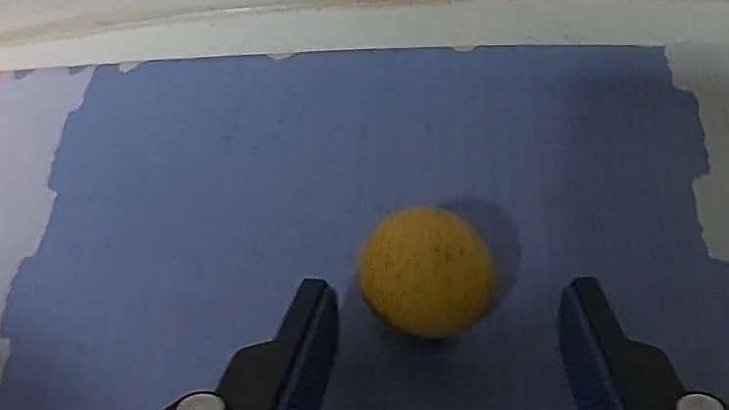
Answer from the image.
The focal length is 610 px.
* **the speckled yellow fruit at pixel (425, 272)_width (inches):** 1.1
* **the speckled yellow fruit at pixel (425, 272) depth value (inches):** 4.6
